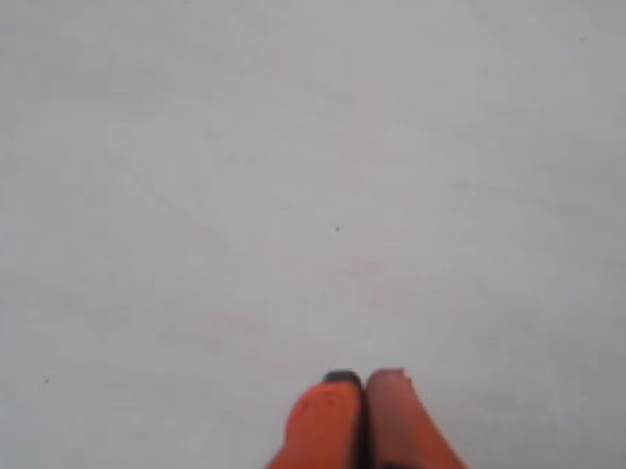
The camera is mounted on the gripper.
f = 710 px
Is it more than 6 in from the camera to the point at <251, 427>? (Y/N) Y.
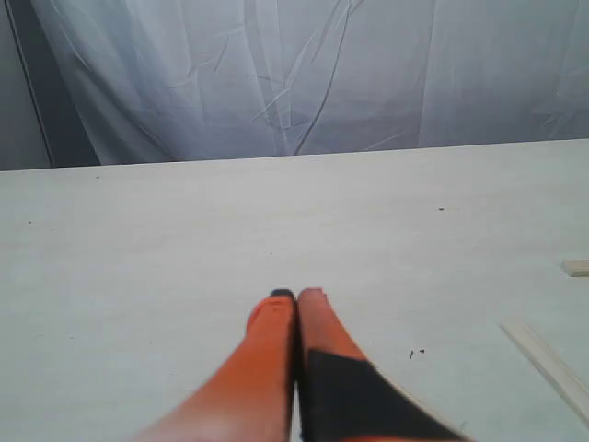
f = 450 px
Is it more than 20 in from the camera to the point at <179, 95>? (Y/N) Y.
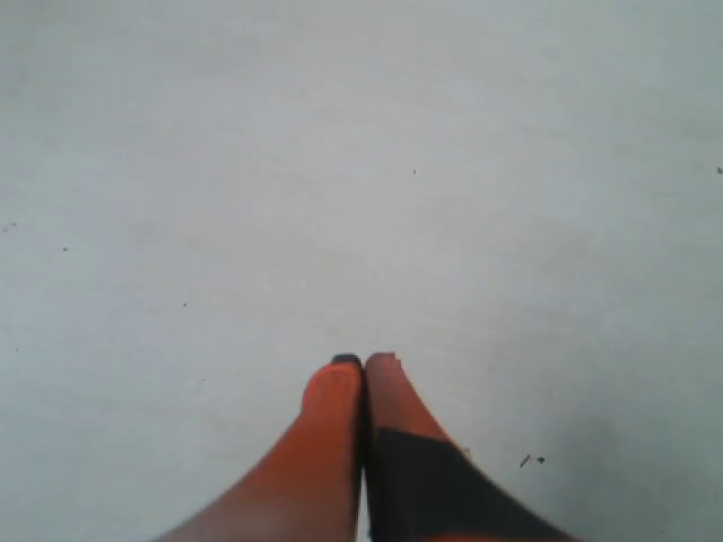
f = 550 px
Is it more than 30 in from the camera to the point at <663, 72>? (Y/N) N.
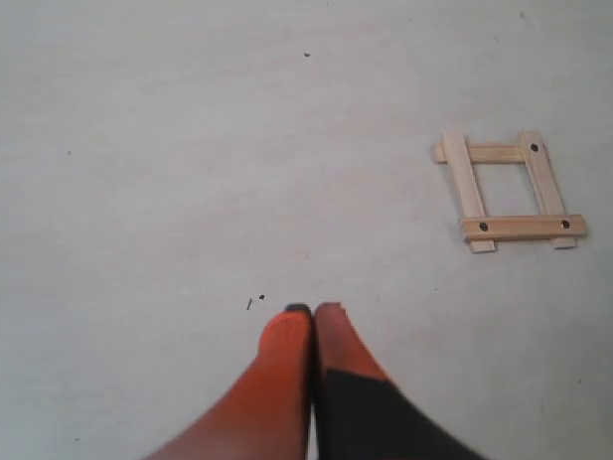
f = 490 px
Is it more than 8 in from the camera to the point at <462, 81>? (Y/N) Y.
